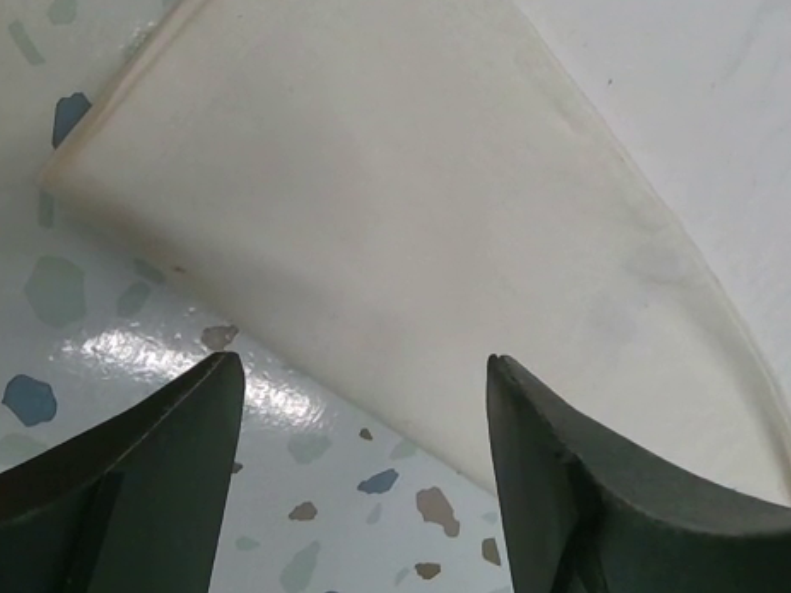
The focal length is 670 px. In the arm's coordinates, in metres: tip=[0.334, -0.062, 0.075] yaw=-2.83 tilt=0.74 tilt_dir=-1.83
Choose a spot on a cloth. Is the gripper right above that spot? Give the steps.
Cloth: pixel (347, 139)
Going straight down, the gripper lands at: (273, 289)
Offset right in the picture ≈ 0.025 m
Offset up in the picture ≈ 0.045 m
Picture right, in the arm's axes = (cos(yaw), sin(yaw)) = (cos(-2.83), sin(-2.83)) = (-0.952, -0.307)
Picture up, in the arm's axes = (-sin(yaw), cos(yaw)) = (0.307, -0.952)
Move = offset right · picture right + offset up · picture up = 0.025 · (-0.952, -0.307) + 0.045 · (0.307, -0.952) = (-0.010, -0.051) m
Target = tip + move = (0.334, -0.062) + (-0.010, -0.051) = (0.324, -0.113) m
Length of the move = √((-0.010)² + (-0.051)²) = 0.052 m
Lined up (within 0.02 m)? 0.052 ≥ 0.02, so no
